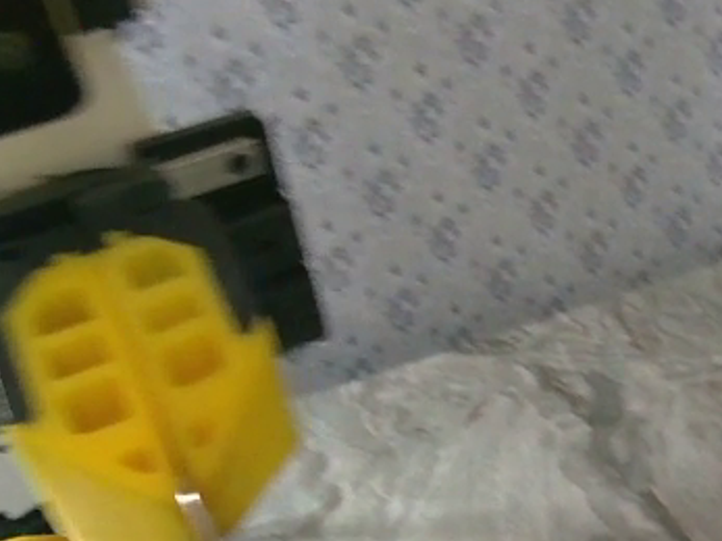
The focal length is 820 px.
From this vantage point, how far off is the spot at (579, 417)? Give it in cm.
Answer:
68.2
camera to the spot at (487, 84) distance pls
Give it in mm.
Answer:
793
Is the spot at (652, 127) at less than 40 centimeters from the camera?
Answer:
Nope
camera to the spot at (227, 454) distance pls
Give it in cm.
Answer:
15.3
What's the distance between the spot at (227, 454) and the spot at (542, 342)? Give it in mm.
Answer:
682
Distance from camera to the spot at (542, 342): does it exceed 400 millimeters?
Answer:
Yep
